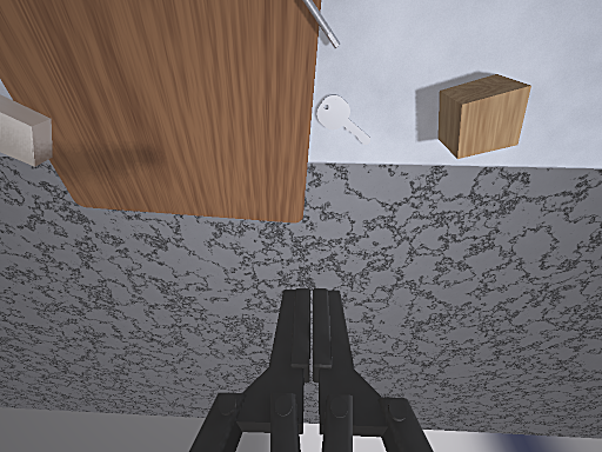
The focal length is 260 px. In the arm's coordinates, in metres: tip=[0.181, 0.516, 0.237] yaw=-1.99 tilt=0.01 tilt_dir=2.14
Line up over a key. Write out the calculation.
Key: pixel (339, 117)
Where the gripper would land: (313, 139)
Error right in the image: about 0.021 m
Error up in the image: about 0.019 m
Image right, in the arm's axes = (cos(yaw), sin(yaw)) = (cos(-1.99), sin(-1.99)) = (-0.407, -0.913)
Image up, in the arm's axes = (-sin(yaw), cos(yaw)) = (0.913, -0.407)
Move = error right * image right + error up * image up = 0.021 * (-0.407, -0.913) + 0.019 * (0.913, -0.407) = (0.009, -0.027) m
Goal = tip + move = (0.181, 0.516) + (0.009, -0.027) = (0.190, 0.489) m
Distance to move = sqrt(0.009^2 + (-0.027)^2) = 0.028 m
Lined up before moving (within 0.02 m)? 0.028 >= 0.02, so no
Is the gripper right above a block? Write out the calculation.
Block: pixel (482, 115)
Where the gripper would land: (313, 139)
Error right in the image: about 0.116 m
Error up in the image: about 0.030 m
Image right, in the arm's axes = (cos(yaw), sin(yaw)) = (cos(-1.99), sin(-1.99)) = (-0.407, -0.913)
Image up, in the arm's axes = (-sin(yaw), cos(yaw)) = (0.913, -0.407)
Move = error right * image right + error up * image up = 0.116 * (-0.407, -0.913) + 0.030 * (0.913, -0.407) = (-0.020, -0.118) m
Goal = tip + move = (0.181, 0.516) + (-0.020, -0.118) = (0.161, 0.398) m
Distance to move = sqrt((-0.020)^2 + (-0.118)^2) = 0.120 m
Lined up (within 0.02 m)? 0.120 >= 0.02, so no
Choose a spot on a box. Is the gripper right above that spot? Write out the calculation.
Box: pixel (25, 133)
Where the gripper would land: (313, 139)
Error right in the image: about -0.244 m
Error up in the image: about 0.016 m
Image right, in the arm's axes = (cos(yaw), sin(yaw)) = (cos(-1.99), sin(-1.99)) = (-0.407, -0.913)
Image up, in the arm's axes = (-sin(yaw), cos(yaw)) = (0.913, -0.407)
Move = error right * image right + error up * image up = -0.244 * (-0.407, -0.913) + 0.016 * (0.913, -0.407) = (0.114, 0.216) m
Goal = tip + move = (0.181, 0.516) + (0.114, 0.216) = (0.295, 0.732) m
Distance to move = sqrt(0.114^2 + 0.216^2) = 0.244 m
Lined up (within 0.02 m)? 0.244 >= 0.02, so no
